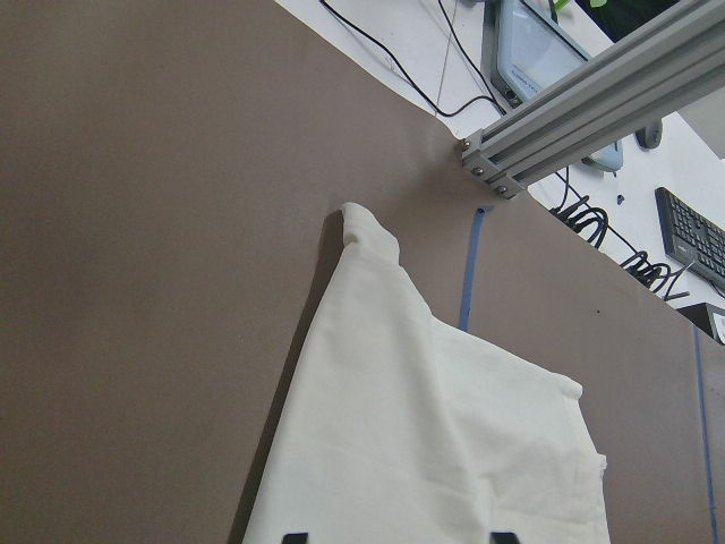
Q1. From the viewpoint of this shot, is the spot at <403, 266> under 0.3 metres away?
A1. No.

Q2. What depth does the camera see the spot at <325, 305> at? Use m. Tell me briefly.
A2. I'd say 0.343 metres.

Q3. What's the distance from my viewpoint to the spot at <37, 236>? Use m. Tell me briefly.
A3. Its depth is about 0.259 metres.

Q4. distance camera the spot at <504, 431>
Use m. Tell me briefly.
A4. Somewhere near 0.413 metres.

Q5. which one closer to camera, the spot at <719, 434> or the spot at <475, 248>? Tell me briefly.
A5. The spot at <475, 248>, I think.

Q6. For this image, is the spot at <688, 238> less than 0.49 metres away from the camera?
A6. No.

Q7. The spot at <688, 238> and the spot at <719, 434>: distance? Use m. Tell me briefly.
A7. Estimated: 0.474 metres.

